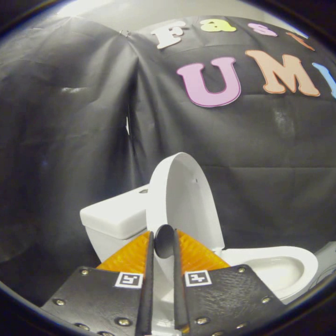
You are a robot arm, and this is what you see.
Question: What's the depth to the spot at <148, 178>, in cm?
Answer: 39.8 centimetres

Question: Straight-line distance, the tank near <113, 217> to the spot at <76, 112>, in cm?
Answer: 29.1 centimetres

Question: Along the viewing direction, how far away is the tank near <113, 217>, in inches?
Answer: 4.5 inches

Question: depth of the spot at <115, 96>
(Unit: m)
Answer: 0.341 metres

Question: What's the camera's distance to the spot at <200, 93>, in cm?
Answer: 36.5 centimetres

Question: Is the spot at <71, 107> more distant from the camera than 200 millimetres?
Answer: yes

